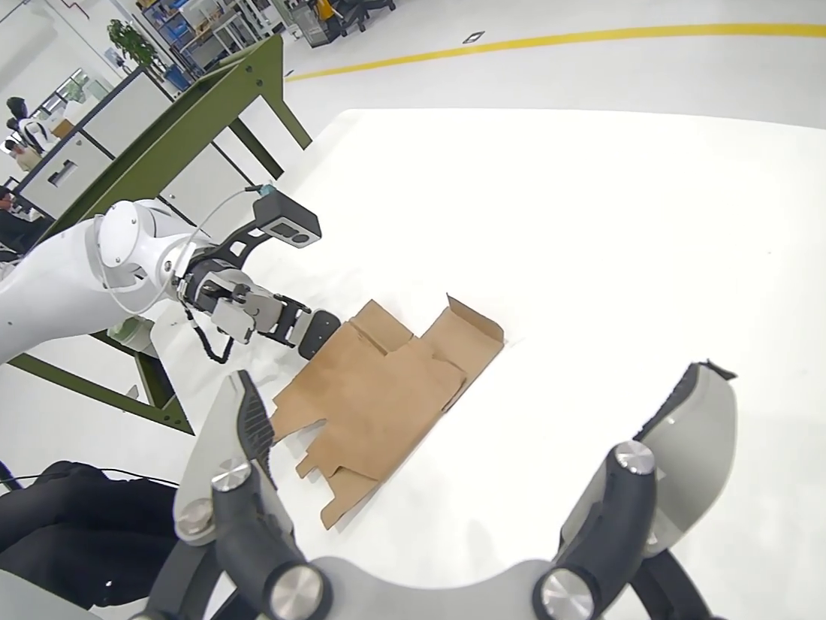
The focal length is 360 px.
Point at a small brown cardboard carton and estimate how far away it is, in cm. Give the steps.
Pixel: (381, 384)
Edge pixels: (298, 474), (456, 301)
Apparent size = √((456 - 298)² + (474 - 301)²) = 234 px
True size ≈ 22.3 cm
Depth = focal length · true size / apparent size = 360 · 22.3 / 234 = 34.3 cm
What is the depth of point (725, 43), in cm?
126.2
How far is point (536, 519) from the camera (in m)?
0.245
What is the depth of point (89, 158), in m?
1.390
